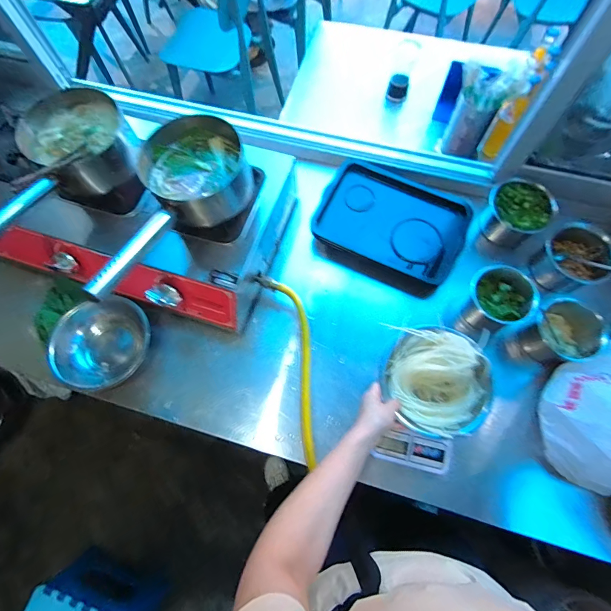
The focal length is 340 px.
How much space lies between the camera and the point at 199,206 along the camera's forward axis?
2.027 feet

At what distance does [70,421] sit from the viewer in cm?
132.1

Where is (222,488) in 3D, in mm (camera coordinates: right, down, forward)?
(-318, 703, 1272)

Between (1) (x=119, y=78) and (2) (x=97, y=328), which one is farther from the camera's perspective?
(1) (x=119, y=78)

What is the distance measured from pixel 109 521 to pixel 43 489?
27.9cm

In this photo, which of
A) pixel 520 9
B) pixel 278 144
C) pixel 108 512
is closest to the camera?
pixel 278 144

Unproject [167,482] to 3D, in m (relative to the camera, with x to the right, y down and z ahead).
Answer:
(-0.536, 0.691, 1.301)

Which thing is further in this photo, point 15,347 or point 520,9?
point 520,9

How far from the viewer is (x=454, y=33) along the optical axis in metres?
2.002

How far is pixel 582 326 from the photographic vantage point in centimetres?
61.5

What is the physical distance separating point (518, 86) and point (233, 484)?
1472 millimetres

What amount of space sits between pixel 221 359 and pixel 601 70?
3.265 feet

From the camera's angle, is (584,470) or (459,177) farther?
(459,177)

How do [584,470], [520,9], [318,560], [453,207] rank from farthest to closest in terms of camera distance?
1. [520,9]
2. [453,207]
3. [584,470]
4. [318,560]

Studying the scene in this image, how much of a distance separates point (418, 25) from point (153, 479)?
2.881 m

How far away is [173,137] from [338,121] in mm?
644

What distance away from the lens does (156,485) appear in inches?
51.16

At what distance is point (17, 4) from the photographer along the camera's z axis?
769 mm

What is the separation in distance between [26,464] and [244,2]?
206.9 cm

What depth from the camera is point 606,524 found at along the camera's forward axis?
1.791 feet

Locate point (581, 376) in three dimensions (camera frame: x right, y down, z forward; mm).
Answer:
(470, 122, 559)

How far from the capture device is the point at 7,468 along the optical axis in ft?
4.073

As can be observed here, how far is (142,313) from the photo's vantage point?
669 millimetres
